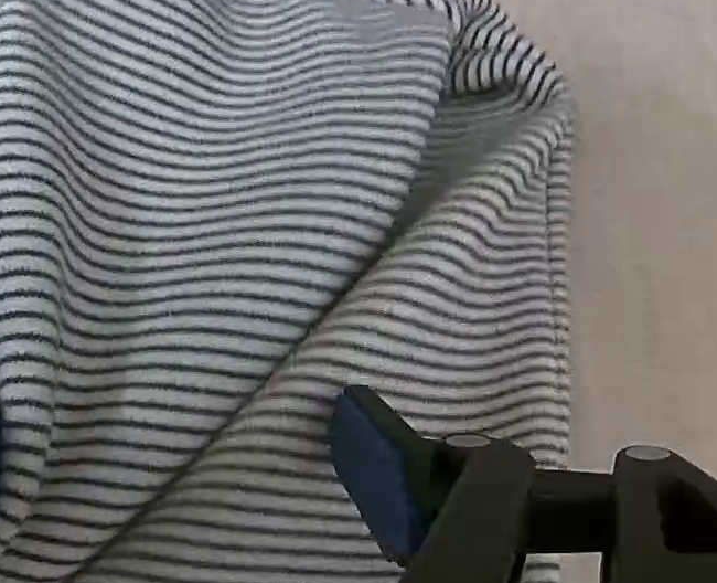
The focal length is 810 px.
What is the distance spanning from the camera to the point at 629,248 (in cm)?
22.9

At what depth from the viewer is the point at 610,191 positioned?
0.787ft

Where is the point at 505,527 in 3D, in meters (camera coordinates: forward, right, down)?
(0.080, 0.015, 0.023)

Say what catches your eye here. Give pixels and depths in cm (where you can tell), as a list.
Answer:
- black-and-white striped shirt [167, 145]
- beige desk [663, 78]: 27.1 cm

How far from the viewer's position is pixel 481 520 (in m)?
0.08

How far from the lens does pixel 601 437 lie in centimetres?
19.7

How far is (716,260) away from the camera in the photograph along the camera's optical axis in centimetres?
23.0

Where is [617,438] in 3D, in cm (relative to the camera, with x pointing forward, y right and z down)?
(19.7, 6.5, 3.7)

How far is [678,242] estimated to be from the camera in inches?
9.16

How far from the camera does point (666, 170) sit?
0.25 m

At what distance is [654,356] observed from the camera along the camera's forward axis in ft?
0.69
